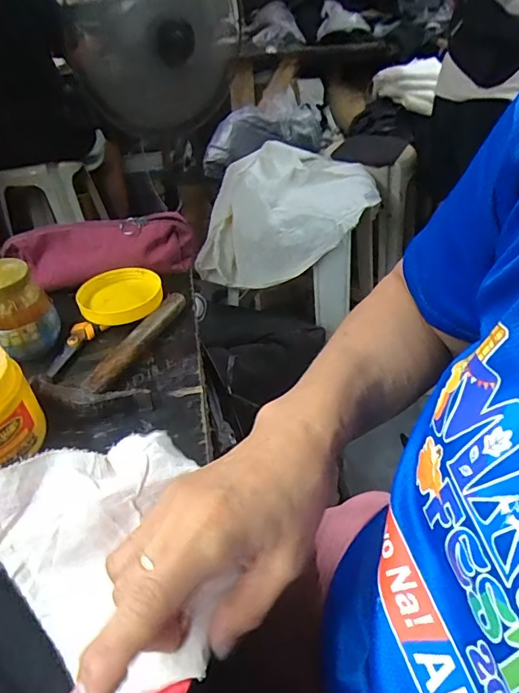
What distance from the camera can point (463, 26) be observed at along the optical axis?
0.990 metres

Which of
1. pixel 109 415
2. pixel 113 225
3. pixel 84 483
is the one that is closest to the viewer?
pixel 84 483

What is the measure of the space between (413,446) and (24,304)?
1.274ft

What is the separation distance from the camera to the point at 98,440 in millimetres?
408

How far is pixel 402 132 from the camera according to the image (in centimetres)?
145.3

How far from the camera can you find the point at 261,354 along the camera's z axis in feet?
3.443

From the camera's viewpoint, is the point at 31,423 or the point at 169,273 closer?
the point at 31,423

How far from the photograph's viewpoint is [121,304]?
0.541 meters

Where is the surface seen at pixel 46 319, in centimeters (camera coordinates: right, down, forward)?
(-21.7, -2.8, 48.1)

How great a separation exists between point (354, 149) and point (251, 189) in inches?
17.03

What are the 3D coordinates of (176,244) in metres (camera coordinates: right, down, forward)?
(-0.103, -0.127, 0.588)

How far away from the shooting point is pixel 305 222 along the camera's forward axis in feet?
3.582

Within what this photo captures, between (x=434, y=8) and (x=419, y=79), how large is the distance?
0.310 metres

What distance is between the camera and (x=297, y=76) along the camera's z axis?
1585 mm

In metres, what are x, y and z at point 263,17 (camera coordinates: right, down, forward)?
(0.013, -1.169, 1.673)

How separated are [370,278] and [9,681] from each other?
1.328m

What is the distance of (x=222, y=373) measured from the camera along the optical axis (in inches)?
40.63

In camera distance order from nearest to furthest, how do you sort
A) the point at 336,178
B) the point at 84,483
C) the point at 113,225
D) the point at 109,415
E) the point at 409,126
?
the point at 84,483
the point at 109,415
the point at 113,225
the point at 336,178
the point at 409,126

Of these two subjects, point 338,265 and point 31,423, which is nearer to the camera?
point 31,423

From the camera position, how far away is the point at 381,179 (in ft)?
4.143

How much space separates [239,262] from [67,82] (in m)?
0.987

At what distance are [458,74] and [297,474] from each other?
1.110 meters
